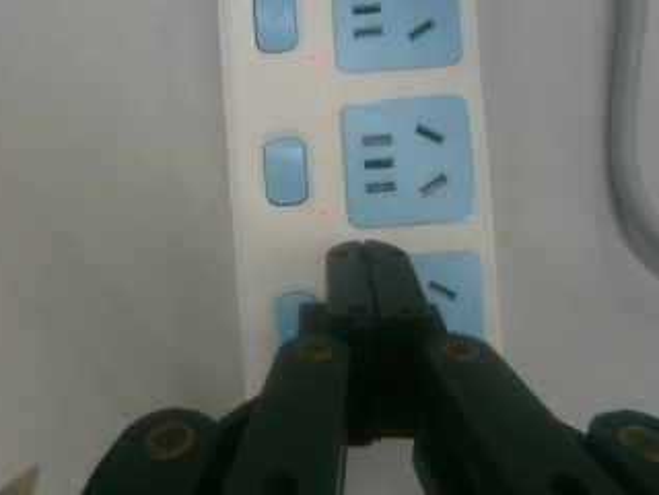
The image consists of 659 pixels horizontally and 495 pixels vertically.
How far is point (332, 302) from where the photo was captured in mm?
82

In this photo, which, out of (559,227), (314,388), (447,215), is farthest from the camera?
(559,227)

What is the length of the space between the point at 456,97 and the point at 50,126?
0.133 m

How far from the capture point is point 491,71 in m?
0.150

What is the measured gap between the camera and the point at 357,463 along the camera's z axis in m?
0.146

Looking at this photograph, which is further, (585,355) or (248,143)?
(585,355)

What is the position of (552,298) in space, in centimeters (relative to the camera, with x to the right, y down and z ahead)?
(7.5, 1.7, 15.0)

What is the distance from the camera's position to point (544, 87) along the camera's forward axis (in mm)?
150

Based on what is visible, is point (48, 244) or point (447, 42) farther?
point (48, 244)

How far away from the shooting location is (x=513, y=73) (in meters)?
0.150

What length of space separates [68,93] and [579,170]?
0.175 meters

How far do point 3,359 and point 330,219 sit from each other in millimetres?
124

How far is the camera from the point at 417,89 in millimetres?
121

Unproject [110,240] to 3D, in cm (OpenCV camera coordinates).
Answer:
(-7.4, -0.2, 15.0)

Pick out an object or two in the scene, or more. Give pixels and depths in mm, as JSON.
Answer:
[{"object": "power strip", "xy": [355, 155], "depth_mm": 121}]

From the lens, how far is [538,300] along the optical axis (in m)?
0.150

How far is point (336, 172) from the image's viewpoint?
0.121m

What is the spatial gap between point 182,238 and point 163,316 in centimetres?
2.7
